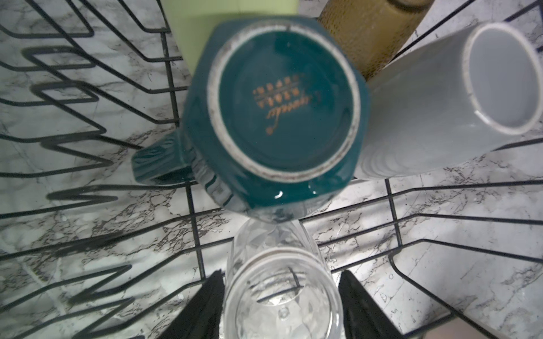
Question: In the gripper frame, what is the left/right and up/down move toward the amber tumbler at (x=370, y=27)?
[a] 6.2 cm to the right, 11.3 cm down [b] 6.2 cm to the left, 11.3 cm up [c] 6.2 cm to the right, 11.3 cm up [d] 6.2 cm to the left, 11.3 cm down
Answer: [c]

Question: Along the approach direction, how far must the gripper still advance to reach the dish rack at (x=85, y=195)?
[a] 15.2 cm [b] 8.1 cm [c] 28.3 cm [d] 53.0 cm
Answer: [b]

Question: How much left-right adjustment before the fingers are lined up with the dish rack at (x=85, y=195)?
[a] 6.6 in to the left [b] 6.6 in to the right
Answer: [a]

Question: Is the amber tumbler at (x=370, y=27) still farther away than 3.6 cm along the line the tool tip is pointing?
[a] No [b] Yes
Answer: [b]

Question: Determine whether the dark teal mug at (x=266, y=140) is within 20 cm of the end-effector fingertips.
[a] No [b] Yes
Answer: [b]

